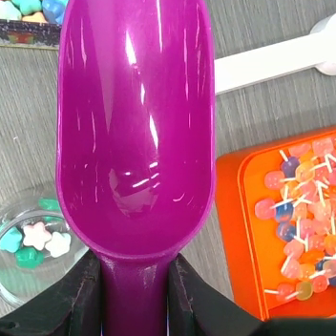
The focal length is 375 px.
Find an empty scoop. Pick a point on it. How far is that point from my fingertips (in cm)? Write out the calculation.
Where the fingertips would meet: pixel (136, 259), depth ≈ 14.9 cm
Empty scoop: pixel (135, 129), depth ≈ 14.3 cm
Forward = object depth - fingertip depth = 14.3 - 14.9 = -0.6 cm
Right of the fingertips ≈ -0.1 cm
Down from the fingertips ≈ -5.1 cm
Distance = √(forward² + right² + down²) = √((-0.6)² + (-0.1)² + (-5.1)²) = 5.1 cm
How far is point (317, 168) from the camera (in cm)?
40.7
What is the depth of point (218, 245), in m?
0.395
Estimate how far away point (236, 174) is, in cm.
33.5
